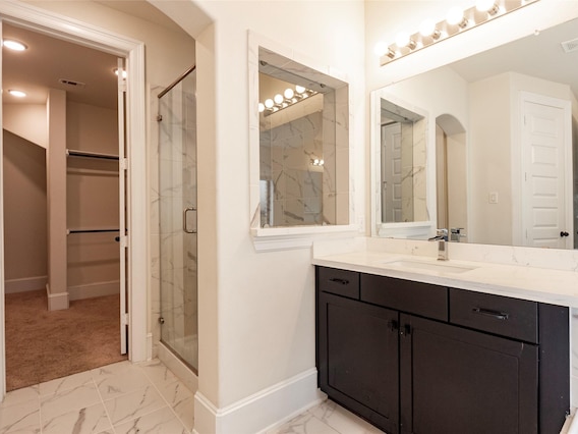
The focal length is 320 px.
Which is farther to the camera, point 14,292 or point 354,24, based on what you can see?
point 14,292

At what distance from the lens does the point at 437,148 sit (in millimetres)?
2124

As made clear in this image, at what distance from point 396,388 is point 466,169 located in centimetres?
132

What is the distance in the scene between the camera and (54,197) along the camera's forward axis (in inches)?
146

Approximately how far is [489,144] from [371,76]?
970mm

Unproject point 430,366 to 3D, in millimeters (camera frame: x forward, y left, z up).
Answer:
(1486, -642, -676)

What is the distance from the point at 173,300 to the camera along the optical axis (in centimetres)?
250

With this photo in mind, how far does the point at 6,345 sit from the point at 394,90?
3.77 meters

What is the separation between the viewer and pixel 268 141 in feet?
8.56

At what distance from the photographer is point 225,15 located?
63.4 inches

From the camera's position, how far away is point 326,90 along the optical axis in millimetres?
2383

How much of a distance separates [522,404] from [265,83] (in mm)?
2266

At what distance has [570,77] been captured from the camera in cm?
159

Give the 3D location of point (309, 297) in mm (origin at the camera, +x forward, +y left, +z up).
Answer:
(2018, -127, -503)

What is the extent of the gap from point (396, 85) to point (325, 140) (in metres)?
0.61

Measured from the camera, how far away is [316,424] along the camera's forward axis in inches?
71.3

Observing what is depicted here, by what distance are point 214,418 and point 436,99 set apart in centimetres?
224

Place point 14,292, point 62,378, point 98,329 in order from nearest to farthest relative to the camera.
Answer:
1. point 62,378
2. point 98,329
3. point 14,292

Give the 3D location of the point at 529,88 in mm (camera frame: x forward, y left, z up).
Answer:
(1743, -1267, 680)

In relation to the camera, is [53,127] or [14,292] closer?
[53,127]

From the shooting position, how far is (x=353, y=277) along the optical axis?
1808 millimetres

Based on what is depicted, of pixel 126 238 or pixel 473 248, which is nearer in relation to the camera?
pixel 473 248

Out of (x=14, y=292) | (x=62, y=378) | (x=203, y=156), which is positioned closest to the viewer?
(x=203, y=156)
